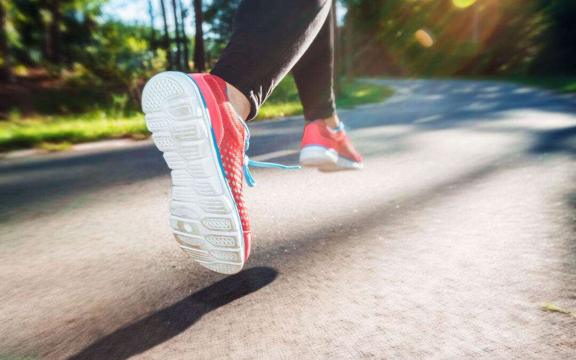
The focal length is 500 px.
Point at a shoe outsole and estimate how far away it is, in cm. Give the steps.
Pixel: (193, 173)
Opposite edges: (164, 73), (224, 272)
Apparent span = sqrt((224 - 164)^2 + (272 - 73)^2) = 208 px
True span: about 25.5 cm
Distance = focal length * true span / apparent span = 500 * 25.5 / 208 = 61.3 cm
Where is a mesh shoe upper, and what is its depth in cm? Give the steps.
Pixel: (228, 141)
Opposite edges: (212, 76), (246, 258)
Apparent span = sqrt((246 - 212)^2 + (258 - 76)^2) = 185 px
True span: about 23.5 cm
Distance = focal length * true span / apparent span = 500 * 23.5 / 185 = 63.5 cm
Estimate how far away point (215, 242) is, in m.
0.600
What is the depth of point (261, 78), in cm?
64.8
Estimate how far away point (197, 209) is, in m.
0.606
